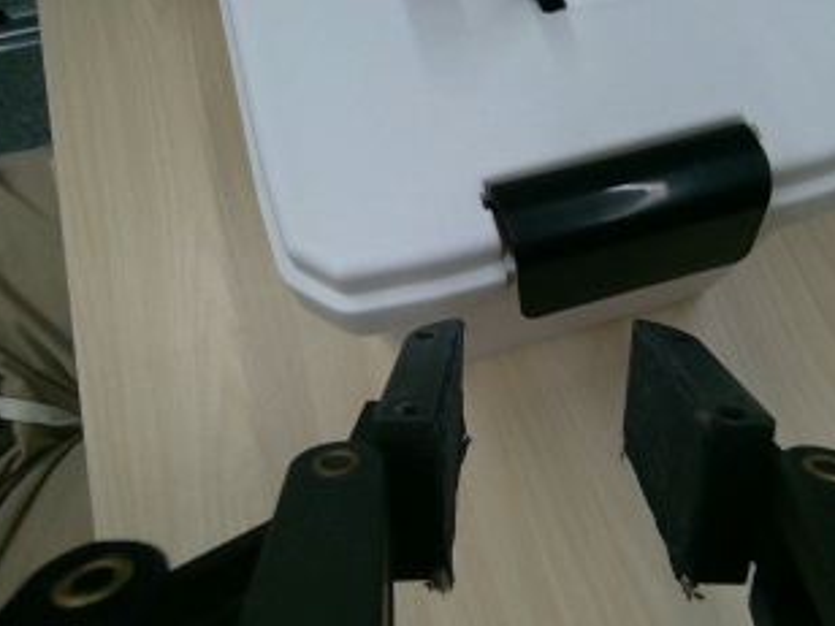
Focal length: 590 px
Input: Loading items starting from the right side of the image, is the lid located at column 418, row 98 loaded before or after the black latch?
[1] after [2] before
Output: 1
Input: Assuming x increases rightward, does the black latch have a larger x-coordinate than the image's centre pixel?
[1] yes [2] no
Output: 1
